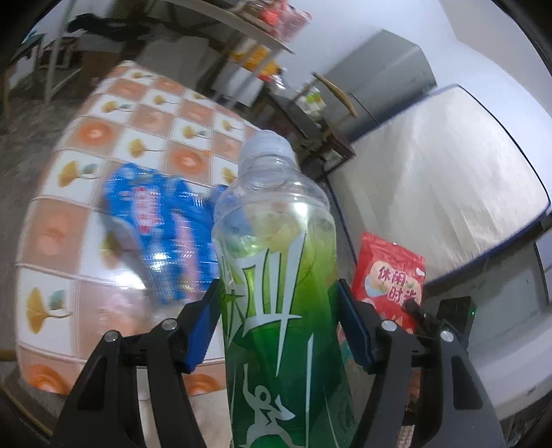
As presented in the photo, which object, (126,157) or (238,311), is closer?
(238,311)

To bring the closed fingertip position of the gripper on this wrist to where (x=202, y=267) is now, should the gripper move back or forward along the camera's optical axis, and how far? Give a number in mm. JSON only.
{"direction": "forward", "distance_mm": 130}

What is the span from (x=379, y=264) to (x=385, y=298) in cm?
5.0

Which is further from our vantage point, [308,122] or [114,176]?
[308,122]

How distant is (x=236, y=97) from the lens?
0.875 metres

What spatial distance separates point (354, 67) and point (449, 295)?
265.8 centimetres

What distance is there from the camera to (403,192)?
4.759ft

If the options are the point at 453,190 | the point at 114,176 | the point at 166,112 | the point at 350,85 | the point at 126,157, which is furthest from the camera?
the point at 350,85

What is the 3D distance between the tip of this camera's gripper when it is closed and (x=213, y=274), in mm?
161

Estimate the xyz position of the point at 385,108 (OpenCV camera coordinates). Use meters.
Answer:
(1.067, -1.205, 1.615)

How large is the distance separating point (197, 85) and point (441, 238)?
2.084m

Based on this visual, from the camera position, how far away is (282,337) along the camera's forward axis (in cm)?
8.8

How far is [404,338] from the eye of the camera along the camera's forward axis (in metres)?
0.068

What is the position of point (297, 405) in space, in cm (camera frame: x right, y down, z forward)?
(1.0, 7.8, 7.1)

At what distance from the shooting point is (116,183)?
0.715ft

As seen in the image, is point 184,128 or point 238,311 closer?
point 238,311

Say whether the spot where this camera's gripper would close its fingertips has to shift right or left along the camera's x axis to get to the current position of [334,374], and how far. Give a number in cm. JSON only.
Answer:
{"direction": "right", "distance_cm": 2.9}

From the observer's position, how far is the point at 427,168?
4.367 feet

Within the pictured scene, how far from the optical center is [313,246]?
10.6 centimetres

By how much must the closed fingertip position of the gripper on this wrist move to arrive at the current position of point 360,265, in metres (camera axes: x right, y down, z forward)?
(0.123, 0.014, 0.157)

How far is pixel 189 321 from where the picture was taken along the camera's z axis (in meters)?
0.084

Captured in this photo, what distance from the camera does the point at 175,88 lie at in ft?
1.462

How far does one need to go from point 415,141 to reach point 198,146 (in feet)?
5.919

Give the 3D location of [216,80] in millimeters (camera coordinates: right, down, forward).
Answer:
(-485, -1240, 1361)

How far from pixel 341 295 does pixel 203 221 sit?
248 millimetres

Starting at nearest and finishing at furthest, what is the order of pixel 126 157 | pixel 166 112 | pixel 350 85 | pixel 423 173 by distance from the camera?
pixel 126 157, pixel 166 112, pixel 423 173, pixel 350 85

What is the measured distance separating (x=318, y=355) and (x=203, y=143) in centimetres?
46.3
